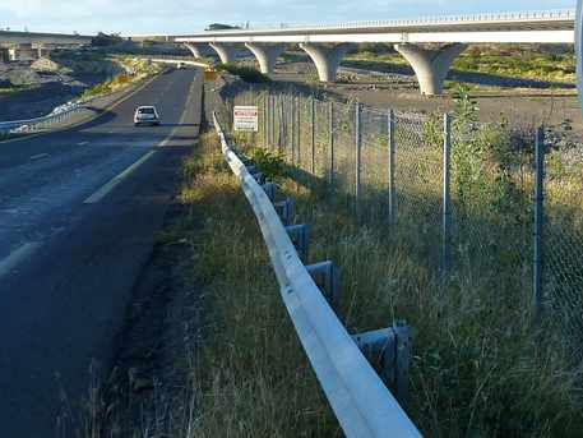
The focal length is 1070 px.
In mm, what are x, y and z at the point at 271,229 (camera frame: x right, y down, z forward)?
(-150, 76, 8013)

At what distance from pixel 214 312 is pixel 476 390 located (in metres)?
3.32

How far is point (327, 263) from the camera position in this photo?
6318mm

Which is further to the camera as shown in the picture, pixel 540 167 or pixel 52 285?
pixel 52 285

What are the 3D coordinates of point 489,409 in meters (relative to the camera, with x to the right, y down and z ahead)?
(0.85, 0.81, 4.54)

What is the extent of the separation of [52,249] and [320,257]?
12.2ft

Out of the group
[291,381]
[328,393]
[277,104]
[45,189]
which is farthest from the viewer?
[277,104]

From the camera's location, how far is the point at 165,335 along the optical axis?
7182 millimetres

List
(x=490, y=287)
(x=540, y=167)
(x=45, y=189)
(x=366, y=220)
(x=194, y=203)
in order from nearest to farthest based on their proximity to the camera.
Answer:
(x=540, y=167) → (x=490, y=287) → (x=366, y=220) → (x=194, y=203) → (x=45, y=189)

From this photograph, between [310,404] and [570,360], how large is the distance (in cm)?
179

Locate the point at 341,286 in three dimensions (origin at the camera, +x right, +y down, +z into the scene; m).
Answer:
(0.34, 0.46, 7.25)

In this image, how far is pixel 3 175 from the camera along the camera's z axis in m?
21.4

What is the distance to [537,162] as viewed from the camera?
6.12 meters

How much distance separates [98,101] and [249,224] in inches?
2534

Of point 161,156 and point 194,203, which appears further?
point 161,156

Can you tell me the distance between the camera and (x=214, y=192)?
1576cm

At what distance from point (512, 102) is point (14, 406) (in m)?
46.1

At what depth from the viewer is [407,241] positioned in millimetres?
9761

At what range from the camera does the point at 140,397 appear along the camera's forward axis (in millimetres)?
5694

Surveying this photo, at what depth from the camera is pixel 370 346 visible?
4324 mm

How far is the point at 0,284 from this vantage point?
9.19m

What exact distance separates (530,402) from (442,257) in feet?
14.4
